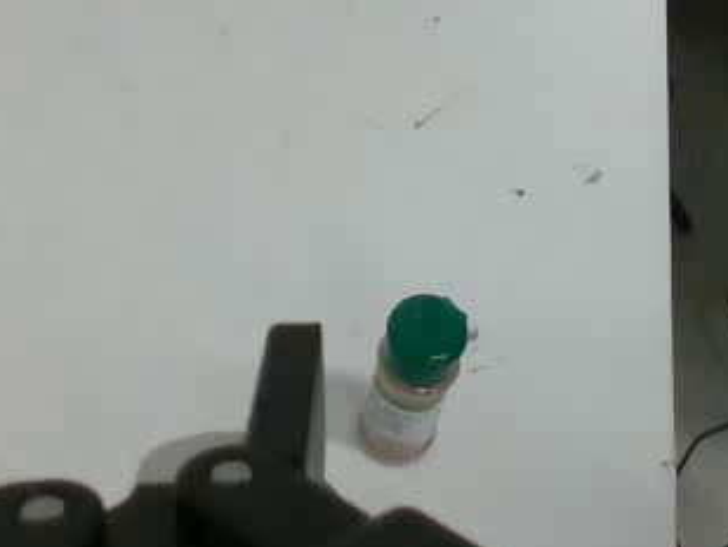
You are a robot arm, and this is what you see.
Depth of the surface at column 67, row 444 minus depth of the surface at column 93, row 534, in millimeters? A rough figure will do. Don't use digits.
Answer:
five hundred fifty-four millimetres
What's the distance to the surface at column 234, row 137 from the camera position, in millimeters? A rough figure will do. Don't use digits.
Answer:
seven hundred ninety-three millimetres
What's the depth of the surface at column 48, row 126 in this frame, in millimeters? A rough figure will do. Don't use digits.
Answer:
seven hundred eighty millimetres
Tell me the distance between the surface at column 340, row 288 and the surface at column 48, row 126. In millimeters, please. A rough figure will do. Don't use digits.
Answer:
one hundred eighty-six millimetres
